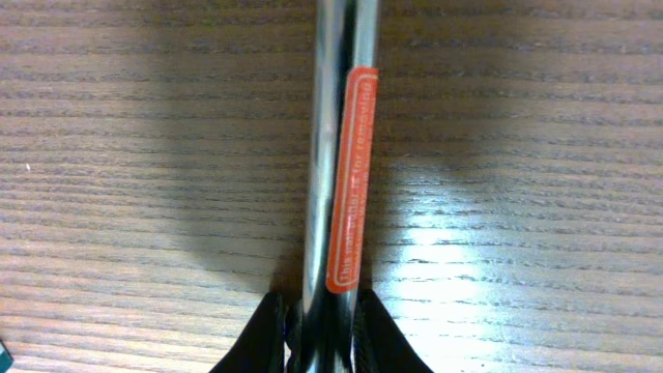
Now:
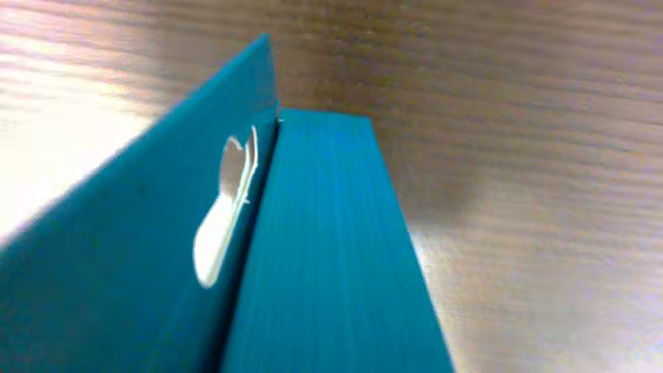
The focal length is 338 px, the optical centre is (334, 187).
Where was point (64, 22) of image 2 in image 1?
out of view
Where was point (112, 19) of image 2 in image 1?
out of view
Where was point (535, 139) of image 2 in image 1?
out of view
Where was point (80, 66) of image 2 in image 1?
out of view
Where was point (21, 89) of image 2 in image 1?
out of view
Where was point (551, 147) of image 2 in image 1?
out of view
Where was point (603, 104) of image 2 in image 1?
out of view
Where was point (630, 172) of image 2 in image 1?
out of view
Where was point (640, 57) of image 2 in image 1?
out of view
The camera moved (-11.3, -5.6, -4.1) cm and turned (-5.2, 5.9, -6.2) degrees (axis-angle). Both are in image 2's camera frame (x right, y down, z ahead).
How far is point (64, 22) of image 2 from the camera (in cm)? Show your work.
In image 1: out of view, so can't triangulate
Depth ≈ 8.0 cm
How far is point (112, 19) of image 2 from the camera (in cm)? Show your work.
In image 1: out of view, so can't triangulate
Depth ≈ 7.9 cm
